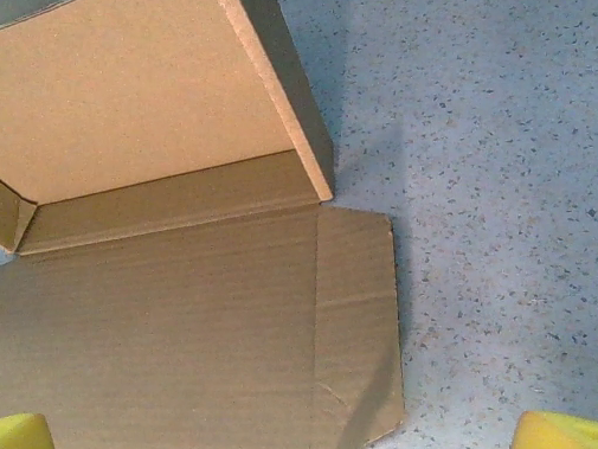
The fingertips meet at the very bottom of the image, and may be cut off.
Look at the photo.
Can you confirm the box at pixel (192, 318) lies to the right of the end effector?
[a] Yes [b] No
Answer:
[b] No
If I'm looking through this camera, how far away is the box at pixel (192, 318)?
[a] 21 inches [b] 12 inches
Answer:
[b] 12 inches
